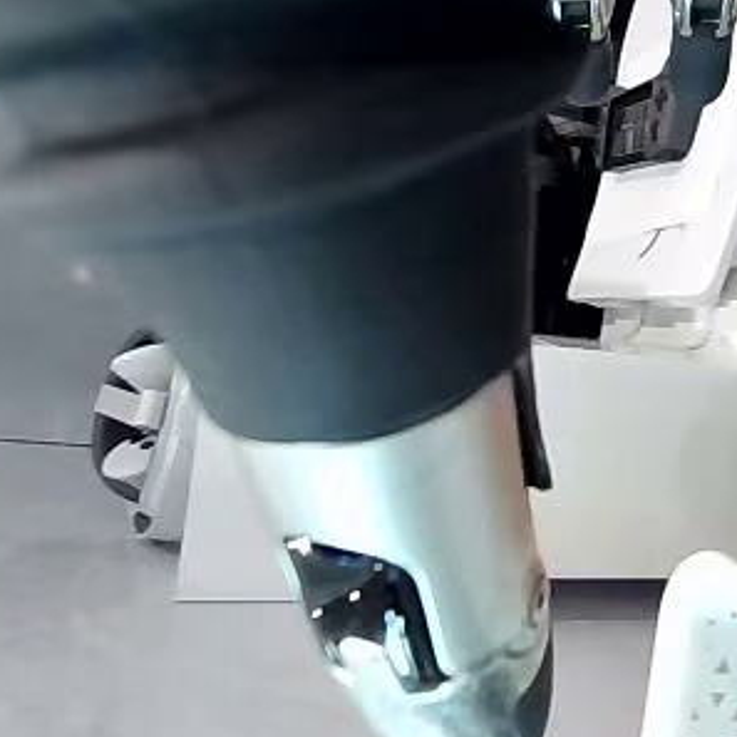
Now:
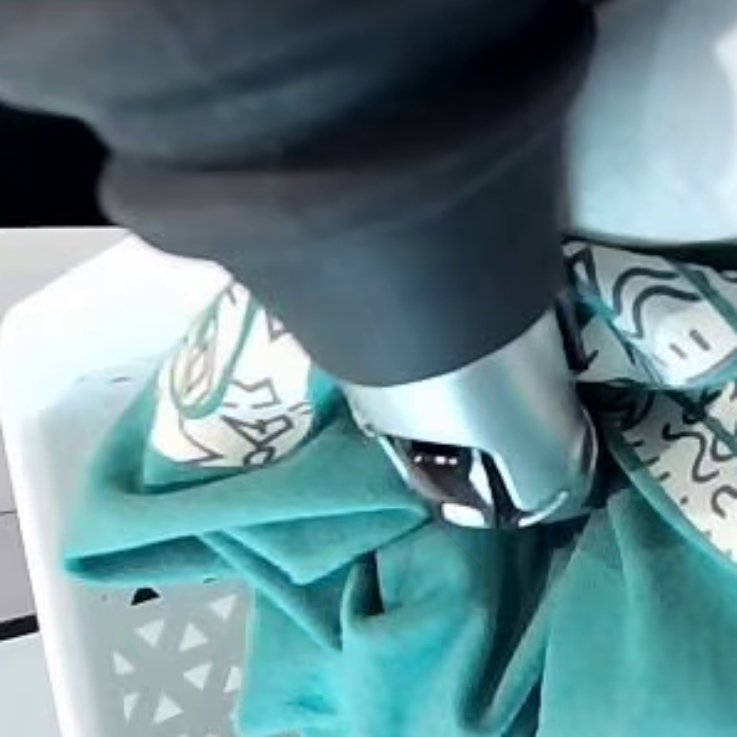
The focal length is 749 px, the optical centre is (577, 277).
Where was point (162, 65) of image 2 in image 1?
on the gripper
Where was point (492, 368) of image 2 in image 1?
moved
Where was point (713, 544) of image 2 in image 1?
out of view
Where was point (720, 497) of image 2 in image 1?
out of view
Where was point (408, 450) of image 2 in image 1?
on the gripper
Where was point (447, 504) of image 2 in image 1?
on the gripper
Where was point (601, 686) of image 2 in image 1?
out of view
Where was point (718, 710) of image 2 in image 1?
out of view
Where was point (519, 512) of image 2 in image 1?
on the gripper
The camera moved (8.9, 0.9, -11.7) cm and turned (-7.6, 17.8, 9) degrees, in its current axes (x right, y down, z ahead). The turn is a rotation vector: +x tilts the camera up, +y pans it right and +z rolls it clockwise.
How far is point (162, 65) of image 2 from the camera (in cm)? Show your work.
In image 1: it moves with the camera, so can't triangulate
Depth by eye: about 5.5 cm
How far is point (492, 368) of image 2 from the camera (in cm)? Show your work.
In image 1: it moved, so can't triangulate
Depth by eye: about 7.6 cm
